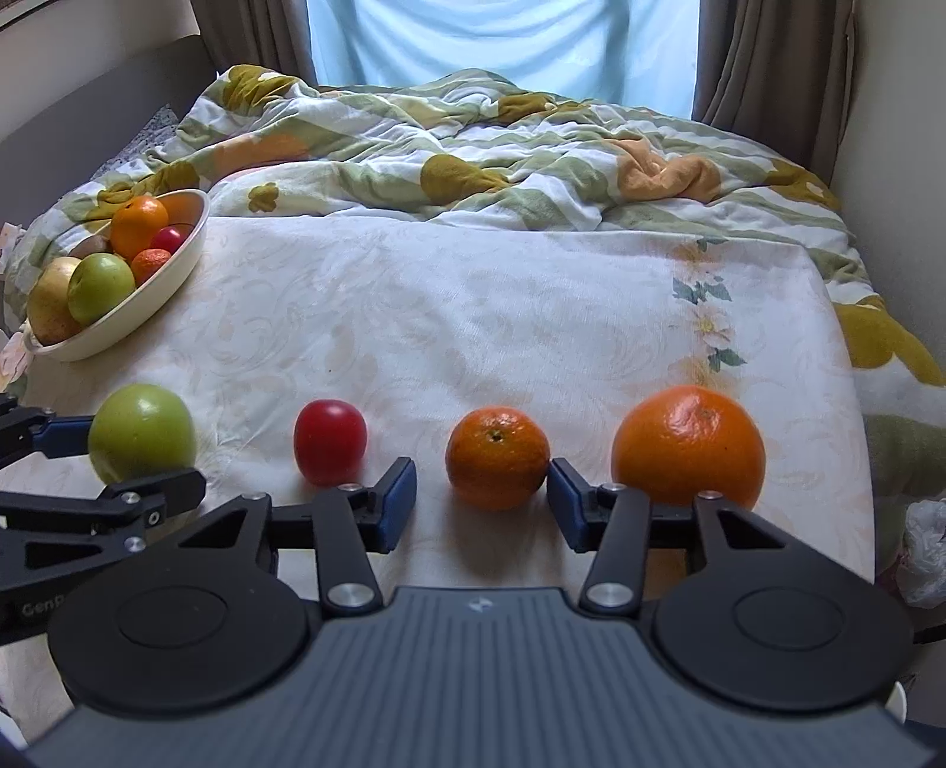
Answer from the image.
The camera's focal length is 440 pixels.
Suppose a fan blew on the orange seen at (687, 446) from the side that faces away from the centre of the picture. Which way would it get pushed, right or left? Left.
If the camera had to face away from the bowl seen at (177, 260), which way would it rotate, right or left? Right.
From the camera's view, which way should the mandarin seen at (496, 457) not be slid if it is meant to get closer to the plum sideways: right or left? Right.
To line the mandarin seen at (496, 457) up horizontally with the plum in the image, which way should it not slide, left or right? Right.
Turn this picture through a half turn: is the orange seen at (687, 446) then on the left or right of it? Left.
